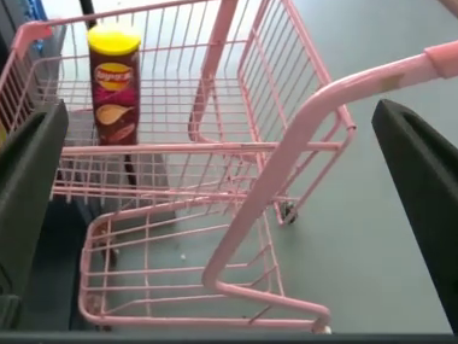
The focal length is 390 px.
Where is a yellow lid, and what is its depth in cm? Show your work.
Pixel: (112, 36)
Endpoints: (88, 39), (140, 39)
Span in pixels = 140 − 88 = 52 px
Actual span ≈ 6.0 cm
Distance from the camera = focal length × actual span / span in pixels = 390 × 6.0 / 52 = 45.0 cm
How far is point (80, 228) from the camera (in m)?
0.955
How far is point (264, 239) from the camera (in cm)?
102.5
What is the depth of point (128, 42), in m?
0.453
